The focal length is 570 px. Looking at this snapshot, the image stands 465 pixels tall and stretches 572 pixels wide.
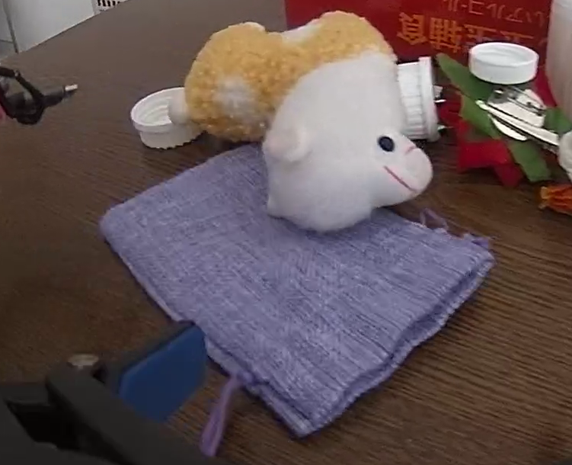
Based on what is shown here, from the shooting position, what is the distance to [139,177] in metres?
0.28

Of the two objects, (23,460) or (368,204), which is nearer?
(23,460)

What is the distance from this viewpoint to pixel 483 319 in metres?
0.19

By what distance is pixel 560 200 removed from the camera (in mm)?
215

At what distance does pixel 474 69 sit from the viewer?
229mm

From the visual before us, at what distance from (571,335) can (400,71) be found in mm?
138

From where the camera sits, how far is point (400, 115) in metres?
0.22

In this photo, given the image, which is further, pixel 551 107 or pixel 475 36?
pixel 475 36

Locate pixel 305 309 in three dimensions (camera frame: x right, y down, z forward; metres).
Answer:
(0.006, 0.026, 0.190)

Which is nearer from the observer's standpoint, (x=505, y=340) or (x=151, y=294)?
(x=505, y=340)

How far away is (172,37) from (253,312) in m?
0.31

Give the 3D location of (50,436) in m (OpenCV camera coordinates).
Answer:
(-0.040, 0.034, 0.084)

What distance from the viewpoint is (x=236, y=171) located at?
26.2 cm

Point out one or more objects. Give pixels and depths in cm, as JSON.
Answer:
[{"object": "purple cloth pouch", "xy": [308, 283], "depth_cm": 19.7}, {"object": "white-capped bottle", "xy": [502, 66], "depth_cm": 22.0}, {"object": "white cap", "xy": [159, 116], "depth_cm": 29.2}, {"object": "open red cardboard box", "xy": [468, 1], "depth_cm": 29.7}, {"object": "yellow-and-white plush toy", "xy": [346, 139], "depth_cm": 20.8}]

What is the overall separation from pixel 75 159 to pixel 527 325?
249mm

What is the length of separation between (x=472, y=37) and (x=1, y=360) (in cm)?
29.9

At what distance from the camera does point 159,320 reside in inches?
8.22

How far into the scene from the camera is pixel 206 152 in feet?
0.95
